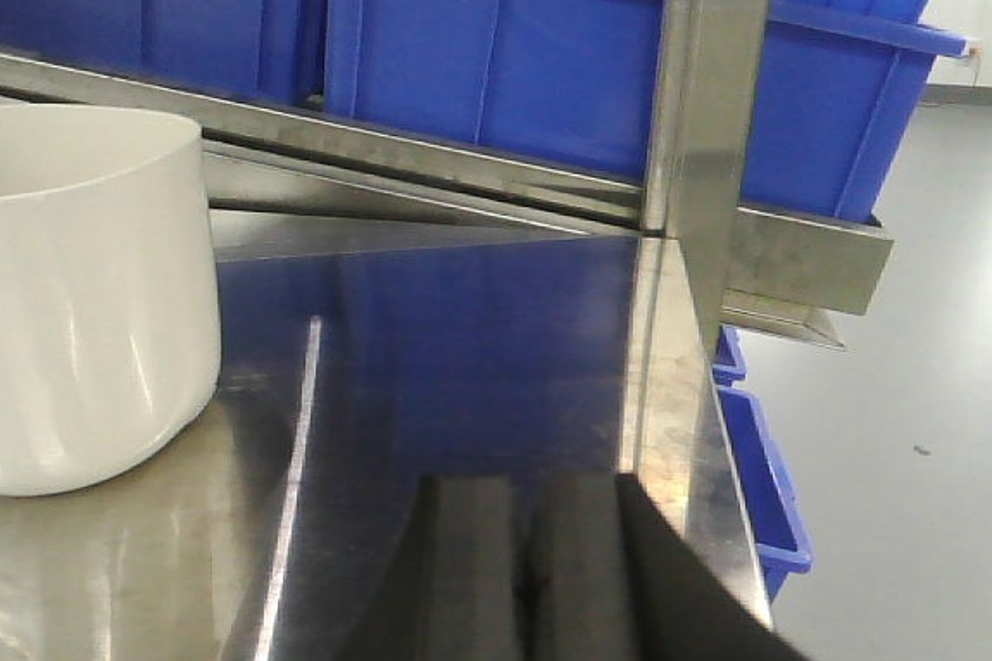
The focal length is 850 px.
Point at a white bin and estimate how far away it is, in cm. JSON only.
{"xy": [78, 299], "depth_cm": 29.1}
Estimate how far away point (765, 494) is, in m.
1.19
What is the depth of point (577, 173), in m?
0.63
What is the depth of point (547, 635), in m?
0.08
